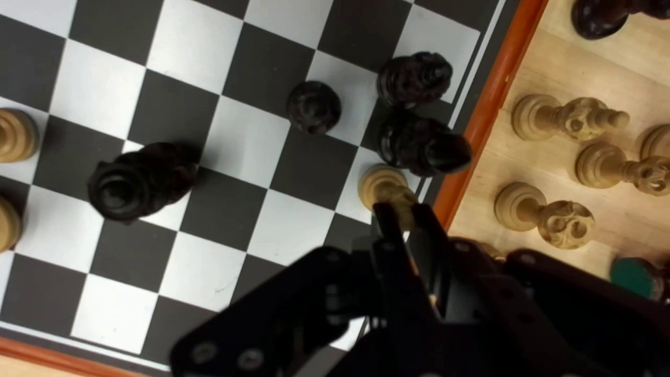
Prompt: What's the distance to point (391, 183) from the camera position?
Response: 201 millimetres

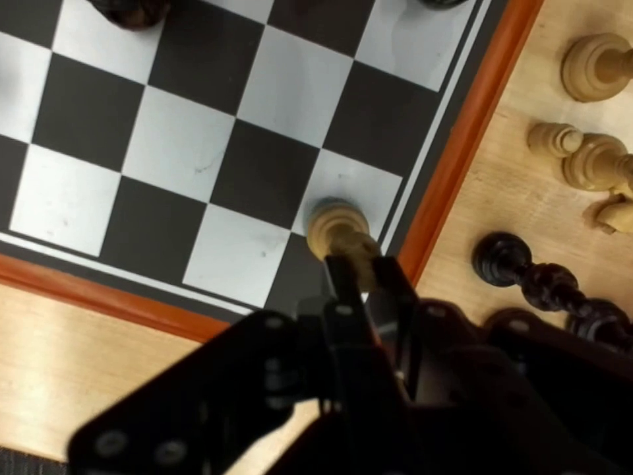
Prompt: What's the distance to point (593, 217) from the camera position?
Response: 263 millimetres

